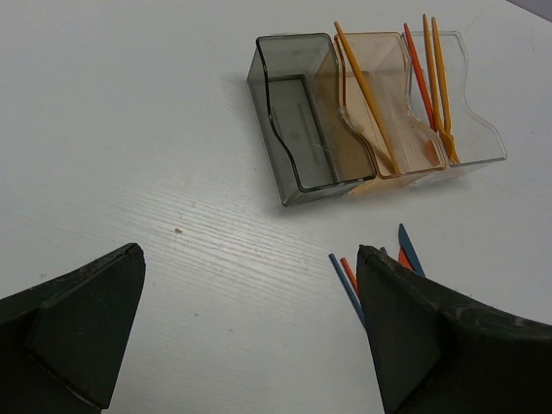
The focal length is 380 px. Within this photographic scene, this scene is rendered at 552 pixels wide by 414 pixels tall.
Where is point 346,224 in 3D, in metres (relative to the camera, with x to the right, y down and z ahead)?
(0.074, 0.019, 0.408)

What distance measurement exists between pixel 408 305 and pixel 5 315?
3.59 inches

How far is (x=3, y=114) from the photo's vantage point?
34.4 centimetres

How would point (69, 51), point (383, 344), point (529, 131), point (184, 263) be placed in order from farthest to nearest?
point (529, 131), point (69, 51), point (184, 263), point (383, 344)

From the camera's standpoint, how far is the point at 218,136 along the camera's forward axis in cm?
39.7

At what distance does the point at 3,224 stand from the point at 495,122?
57.3 cm

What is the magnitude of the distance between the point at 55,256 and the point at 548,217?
22.13 inches

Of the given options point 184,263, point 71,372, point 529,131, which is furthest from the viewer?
point 529,131

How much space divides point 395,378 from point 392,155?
365mm

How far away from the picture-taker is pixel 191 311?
343mm

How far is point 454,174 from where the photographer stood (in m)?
0.435

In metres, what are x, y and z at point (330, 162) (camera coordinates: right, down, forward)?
(0.059, -0.048, 0.422)

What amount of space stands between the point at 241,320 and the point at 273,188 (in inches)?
5.34

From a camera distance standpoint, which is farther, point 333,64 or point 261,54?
point 333,64

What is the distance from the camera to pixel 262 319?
1.175ft

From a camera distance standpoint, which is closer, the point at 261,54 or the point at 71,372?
the point at 71,372

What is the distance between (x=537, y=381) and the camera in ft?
0.178

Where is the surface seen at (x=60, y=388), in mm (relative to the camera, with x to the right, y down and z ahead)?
(-51, 43, 88)

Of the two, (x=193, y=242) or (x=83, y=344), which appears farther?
(x=193, y=242)

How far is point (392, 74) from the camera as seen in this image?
0.435 m

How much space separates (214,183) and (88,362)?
0.288 metres

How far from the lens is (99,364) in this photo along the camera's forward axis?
10.8 centimetres

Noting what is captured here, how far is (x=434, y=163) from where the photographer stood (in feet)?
1.358
